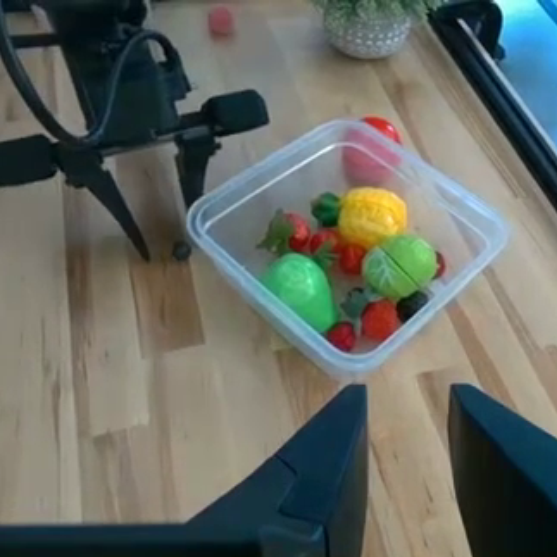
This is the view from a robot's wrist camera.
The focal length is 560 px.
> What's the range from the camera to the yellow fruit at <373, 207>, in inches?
Around 16.4in
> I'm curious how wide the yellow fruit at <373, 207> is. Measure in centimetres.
Around 5.0cm
